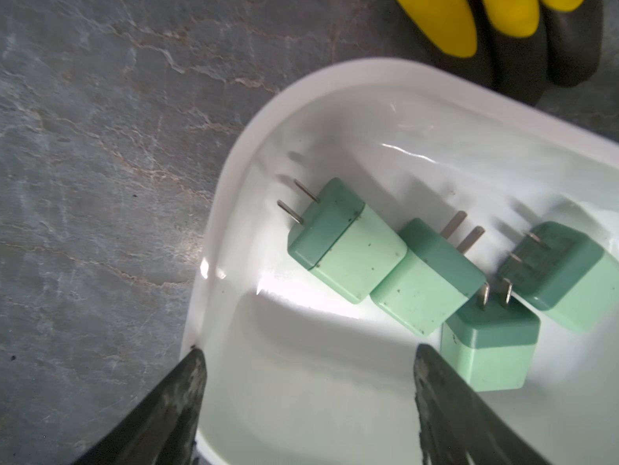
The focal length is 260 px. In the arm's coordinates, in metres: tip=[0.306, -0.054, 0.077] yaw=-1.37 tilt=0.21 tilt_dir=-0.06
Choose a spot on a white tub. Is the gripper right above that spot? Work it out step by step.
White tub: at (251, 127)
Going straight down, the gripper lands at: (298, 282)
Error right in the image ≈ -0.014 m
Error up in the image ≈ 0.078 m
Image right, in the arm's axes = (cos(yaw), sin(yaw)) = (cos(-1.37), sin(-1.37)) = (0.199, -0.980)
Image up, in the arm's axes = (-sin(yaw), cos(yaw)) = (0.980, 0.199)
Move = error right * image right + error up * image up = -0.014 * (0.199, -0.980) + 0.078 * (0.980, 0.199) = (0.074, 0.029) m
Goal = tip + move = (0.306, -0.054) + (0.074, 0.029) = (0.380, -0.025) m
Distance to move = sqrt(0.074^2 + 0.029^2) = 0.079 m
Lined up (within 0.02 m)? 0.079 >= 0.02, so no
